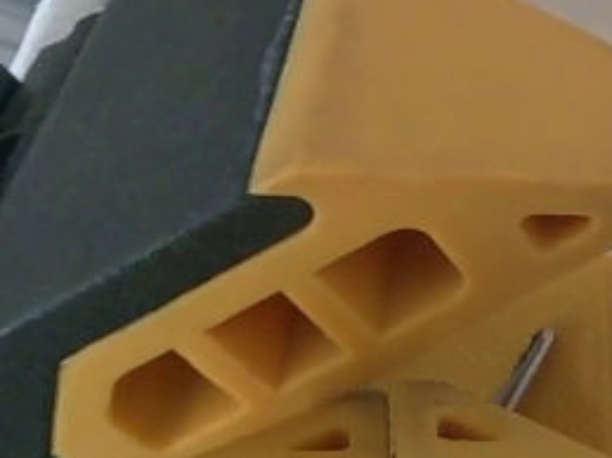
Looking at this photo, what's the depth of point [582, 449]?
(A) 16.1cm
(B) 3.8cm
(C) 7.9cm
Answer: (C) 7.9cm
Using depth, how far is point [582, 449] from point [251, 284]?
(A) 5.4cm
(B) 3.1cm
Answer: (B) 3.1cm
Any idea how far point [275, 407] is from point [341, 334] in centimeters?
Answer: 1.0cm
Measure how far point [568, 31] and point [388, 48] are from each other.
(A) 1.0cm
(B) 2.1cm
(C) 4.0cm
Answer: (B) 2.1cm
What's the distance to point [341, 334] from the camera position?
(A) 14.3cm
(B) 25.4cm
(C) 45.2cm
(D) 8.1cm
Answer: (D) 8.1cm
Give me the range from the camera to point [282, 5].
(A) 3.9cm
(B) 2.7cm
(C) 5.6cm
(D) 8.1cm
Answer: (D) 8.1cm
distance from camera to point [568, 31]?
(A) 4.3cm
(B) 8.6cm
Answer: (B) 8.6cm
